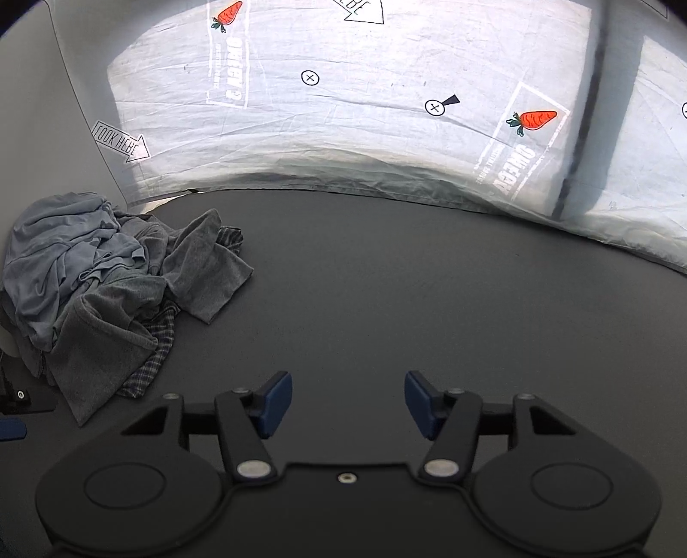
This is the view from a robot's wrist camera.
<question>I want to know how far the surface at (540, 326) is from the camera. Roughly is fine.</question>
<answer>33 centimetres.</answer>
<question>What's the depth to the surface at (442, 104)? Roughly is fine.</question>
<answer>40 centimetres.</answer>
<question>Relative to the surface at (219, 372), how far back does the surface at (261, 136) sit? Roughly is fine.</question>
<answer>20 centimetres.</answer>
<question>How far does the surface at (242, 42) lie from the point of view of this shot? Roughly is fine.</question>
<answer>38 centimetres.</answer>
